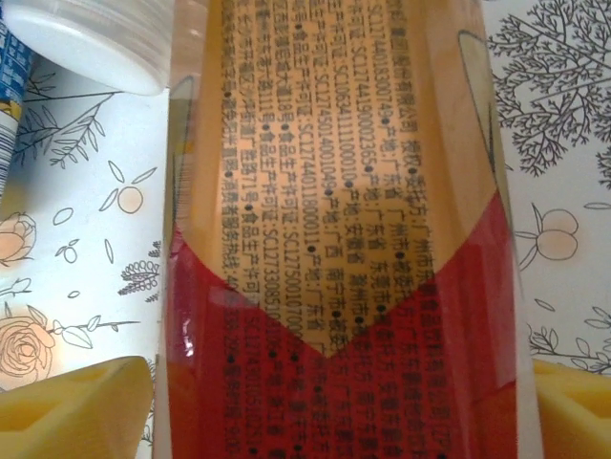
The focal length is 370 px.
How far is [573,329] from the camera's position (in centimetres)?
10.5

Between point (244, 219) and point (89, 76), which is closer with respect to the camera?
point (244, 219)

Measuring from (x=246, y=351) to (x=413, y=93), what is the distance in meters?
0.060

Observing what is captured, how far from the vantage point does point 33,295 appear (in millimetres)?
127

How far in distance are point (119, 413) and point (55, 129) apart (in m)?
0.105

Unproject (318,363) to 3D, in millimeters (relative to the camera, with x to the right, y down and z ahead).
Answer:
(2, 23, 64)

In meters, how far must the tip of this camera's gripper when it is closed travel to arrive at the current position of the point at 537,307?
0.067

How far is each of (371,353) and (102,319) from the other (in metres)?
0.100

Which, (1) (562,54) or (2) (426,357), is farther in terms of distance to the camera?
(1) (562,54)

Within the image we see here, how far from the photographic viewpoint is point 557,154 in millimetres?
109

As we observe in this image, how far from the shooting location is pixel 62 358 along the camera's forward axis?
12.4 centimetres

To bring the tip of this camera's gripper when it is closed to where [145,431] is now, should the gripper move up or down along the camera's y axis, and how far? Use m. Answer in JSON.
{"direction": "down", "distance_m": 0.028}

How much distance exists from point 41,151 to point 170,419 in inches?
4.54

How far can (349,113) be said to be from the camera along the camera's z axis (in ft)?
0.245

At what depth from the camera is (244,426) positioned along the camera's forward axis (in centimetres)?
6.2

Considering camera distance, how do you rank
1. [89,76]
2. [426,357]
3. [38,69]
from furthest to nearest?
[38,69]
[89,76]
[426,357]

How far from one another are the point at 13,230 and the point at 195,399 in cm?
11.2

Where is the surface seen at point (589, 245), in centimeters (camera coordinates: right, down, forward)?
(8.1, 0.5, 10.6)

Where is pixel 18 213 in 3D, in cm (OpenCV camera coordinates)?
(-10.3, -0.5, 13.1)

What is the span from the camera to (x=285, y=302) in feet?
0.218

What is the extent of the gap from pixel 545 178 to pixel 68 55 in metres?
0.137

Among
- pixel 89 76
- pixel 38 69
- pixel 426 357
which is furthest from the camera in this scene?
pixel 38 69

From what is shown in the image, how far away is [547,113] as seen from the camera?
11.0 cm

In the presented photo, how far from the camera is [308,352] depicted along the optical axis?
0.064 metres

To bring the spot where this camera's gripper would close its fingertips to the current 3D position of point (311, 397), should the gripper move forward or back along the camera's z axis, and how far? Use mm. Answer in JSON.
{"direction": "back", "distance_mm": 31}

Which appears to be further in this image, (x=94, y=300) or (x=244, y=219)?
(x=94, y=300)

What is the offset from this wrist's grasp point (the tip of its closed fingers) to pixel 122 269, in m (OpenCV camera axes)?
(-0.063, -0.022, 0.030)
